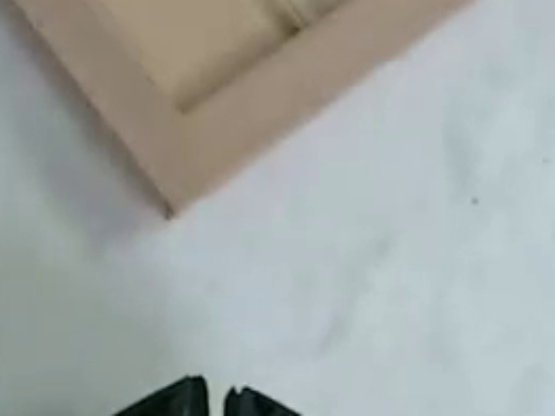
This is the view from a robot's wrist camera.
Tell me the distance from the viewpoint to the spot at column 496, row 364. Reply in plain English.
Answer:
Approximately 154 mm.
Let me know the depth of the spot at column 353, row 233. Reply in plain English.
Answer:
That's 151 mm.
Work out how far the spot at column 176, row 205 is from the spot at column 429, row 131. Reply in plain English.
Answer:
About 44 mm.
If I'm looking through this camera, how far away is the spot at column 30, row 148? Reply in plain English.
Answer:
I'd say 141 mm.
